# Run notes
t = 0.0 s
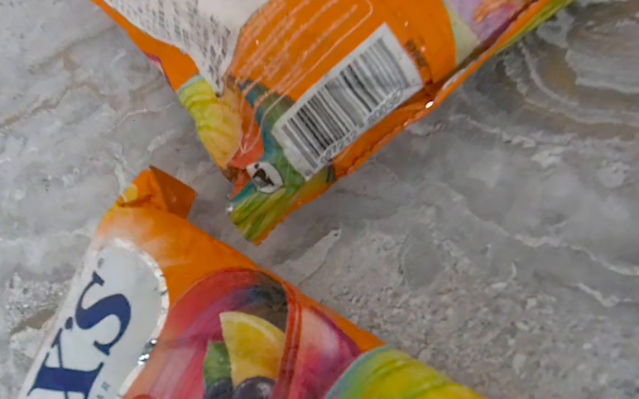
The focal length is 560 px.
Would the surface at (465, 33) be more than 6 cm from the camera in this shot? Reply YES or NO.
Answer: YES
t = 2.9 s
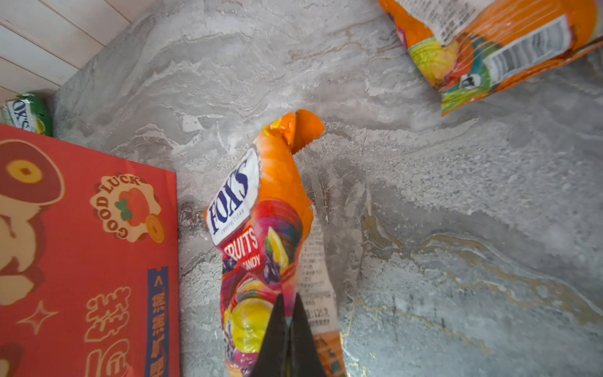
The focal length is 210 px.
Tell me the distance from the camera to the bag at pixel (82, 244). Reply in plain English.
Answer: I'd estimate 14.3 cm.
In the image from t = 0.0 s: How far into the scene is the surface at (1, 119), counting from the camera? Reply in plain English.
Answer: It's about 20.1 cm away.
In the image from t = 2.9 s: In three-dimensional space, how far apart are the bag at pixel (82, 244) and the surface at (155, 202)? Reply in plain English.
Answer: Close to 6.8 cm.
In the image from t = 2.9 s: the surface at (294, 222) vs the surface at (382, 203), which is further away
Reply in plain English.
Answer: The surface at (382, 203) is the more distant one.
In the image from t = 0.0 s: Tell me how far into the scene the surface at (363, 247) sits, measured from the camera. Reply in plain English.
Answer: I'd say 15.8 cm.
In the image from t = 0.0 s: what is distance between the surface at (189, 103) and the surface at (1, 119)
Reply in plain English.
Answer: Best guess: 8.9 cm.
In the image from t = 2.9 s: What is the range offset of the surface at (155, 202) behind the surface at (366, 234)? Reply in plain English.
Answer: It's 5.3 cm deeper.
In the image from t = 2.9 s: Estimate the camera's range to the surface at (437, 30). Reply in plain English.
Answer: About 13.5 cm.
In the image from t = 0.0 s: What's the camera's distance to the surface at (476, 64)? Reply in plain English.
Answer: Roughly 14.2 cm.
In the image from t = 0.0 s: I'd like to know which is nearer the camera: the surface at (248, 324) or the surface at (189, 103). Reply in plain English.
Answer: The surface at (248, 324) is closest.
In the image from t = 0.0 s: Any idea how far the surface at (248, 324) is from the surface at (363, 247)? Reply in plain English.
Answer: Just about 4.4 cm.
